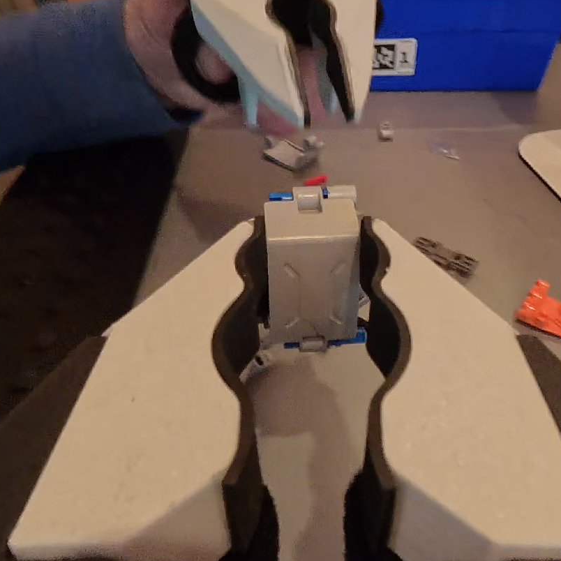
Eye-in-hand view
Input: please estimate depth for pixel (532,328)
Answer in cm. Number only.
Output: 27.4
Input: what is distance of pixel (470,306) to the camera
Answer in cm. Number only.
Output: 9.8
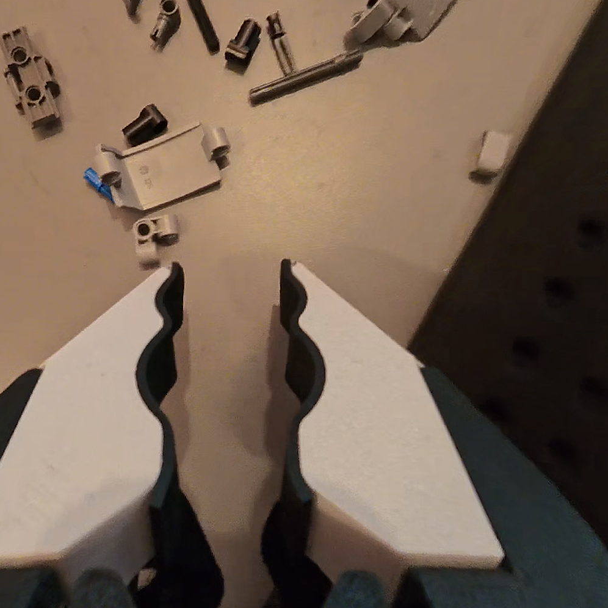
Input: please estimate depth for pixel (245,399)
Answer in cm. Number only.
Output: 17.3
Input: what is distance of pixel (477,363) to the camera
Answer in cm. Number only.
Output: 16.3
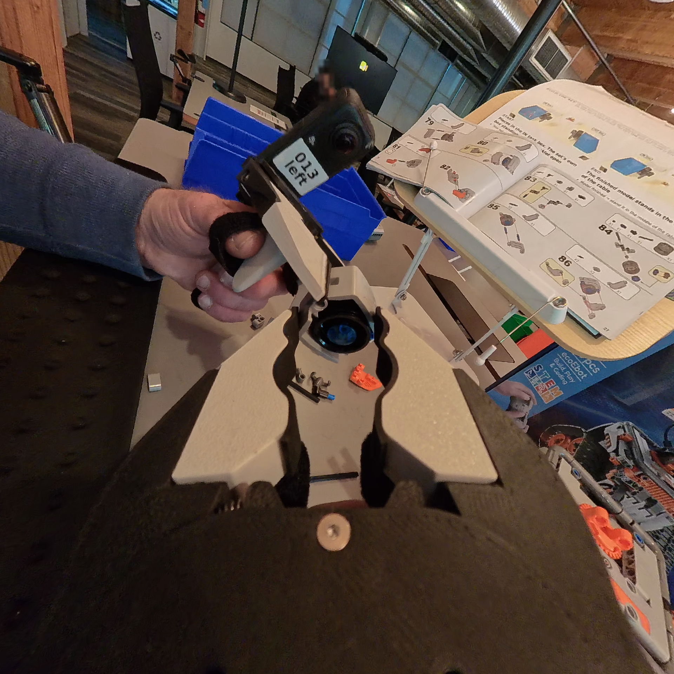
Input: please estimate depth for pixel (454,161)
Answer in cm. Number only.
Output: 34.7
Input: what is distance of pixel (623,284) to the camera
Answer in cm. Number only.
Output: 27.3
